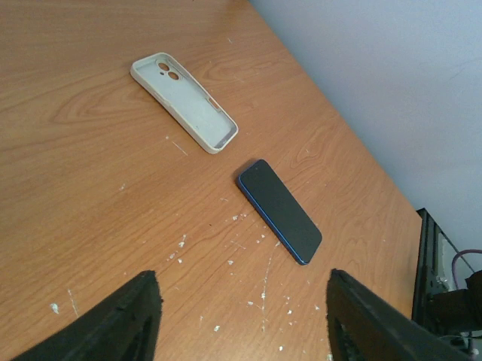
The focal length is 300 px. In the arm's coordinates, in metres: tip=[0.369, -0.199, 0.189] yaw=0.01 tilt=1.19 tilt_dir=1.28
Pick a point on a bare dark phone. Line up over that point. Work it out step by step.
Bare dark phone: at (280, 211)
Going straight down, the gripper lands at: (99, 353)
Gap right in the picture ~ 0.182 m
Gap up in the picture ~ 0.178 m
Picture right, in the arm's axes = (cos(yaw), sin(yaw)) = (cos(0.01), sin(0.01)) = (1.000, 0.010)
Picture up, in the arm's axes = (-sin(yaw), cos(yaw)) = (-0.010, 1.000)
Move = gap right * picture right + gap up * picture up = 0.182 * (1.000, 0.010) + 0.178 * (-0.010, 1.000) = (0.180, 0.180) m
Target = tip + move = (0.369, -0.199) + (0.180, 0.180) = (0.549, -0.019) m
Distance to move = sqrt(0.180**2 + 0.180**2) = 0.255 m
Lined up already (within 0.02 m)? 0.255 >= 0.02, so no
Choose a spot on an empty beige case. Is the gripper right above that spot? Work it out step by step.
Empty beige case: at (184, 101)
Going straight down, the gripper lands at: (99, 353)
Gap right in the picture ~ 0.025 m
Gap up in the picture ~ 0.291 m
Picture right, in the arm's axes = (cos(yaw), sin(yaw)) = (cos(0.01), sin(0.01)) = (1.000, 0.010)
Picture up, in the arm's axes = (-sin(yaw), cos(yaw)) = (-0.010, 1.000)
Move = gap right * picture right + gap up * picture up = 0.025 * (1.000, 0.010) + 0.291 * (-0.010, 1.000) = (0.022, 0.291) m
Target = tip + move = (0.369, -0.199) + (0.022, 0.291) = (0.391, 0.092) m
Distance to move = sqrt(0.022**2 + 0.291**2) = 0.292 m
Lined up (within 0.02 m)? 0.292 >= 0.02, so no
